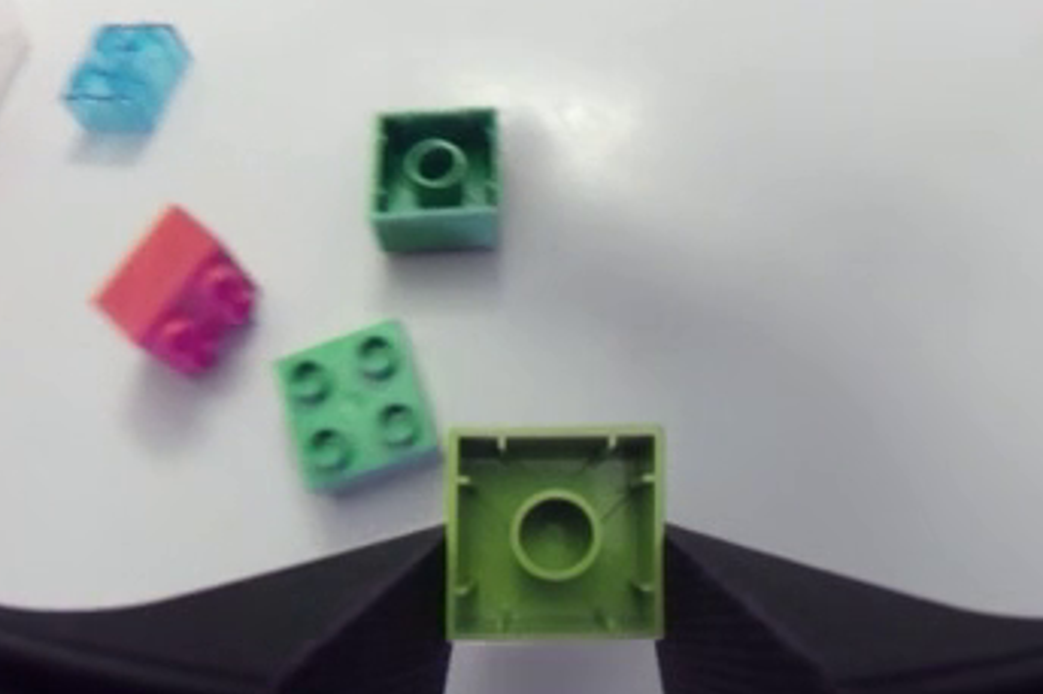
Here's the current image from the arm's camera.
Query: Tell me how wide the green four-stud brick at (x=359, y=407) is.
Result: The true width of the green four-stud brick at (x=359, y=407) is 3.2 cm.
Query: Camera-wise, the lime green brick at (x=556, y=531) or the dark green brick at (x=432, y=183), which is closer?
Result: In the depth comparison of the lime green brick at (x=556, y=531) and the dark green brick at (x=432, y=183), the closer one is the lime green brick.
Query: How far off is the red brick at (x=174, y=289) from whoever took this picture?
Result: Looking through the camera, the red brick at (x=174, y=289) is about 13.8 cm away.
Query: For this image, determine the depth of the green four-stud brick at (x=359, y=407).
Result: The green four-stud brick at (x=359, y=407) has a depth from the camera of 14.7 cm.
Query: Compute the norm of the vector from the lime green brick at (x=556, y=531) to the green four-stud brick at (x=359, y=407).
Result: The distance from the lime green brick at (x=556, y=531) to the green four-stud brick at (x=359, y=407) is 6.8 cm.
